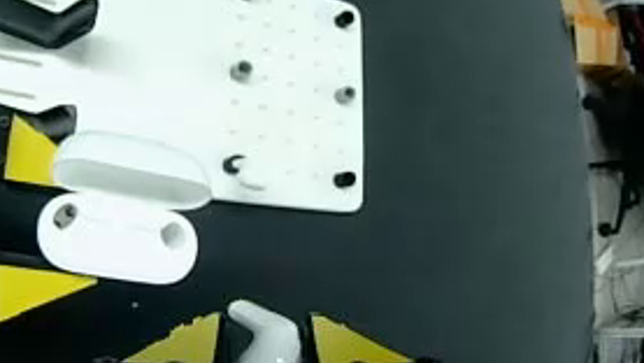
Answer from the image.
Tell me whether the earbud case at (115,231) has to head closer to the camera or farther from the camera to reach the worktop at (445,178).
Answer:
farther
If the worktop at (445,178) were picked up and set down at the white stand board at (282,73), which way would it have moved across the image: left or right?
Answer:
left
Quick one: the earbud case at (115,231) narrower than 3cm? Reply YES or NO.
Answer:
NO
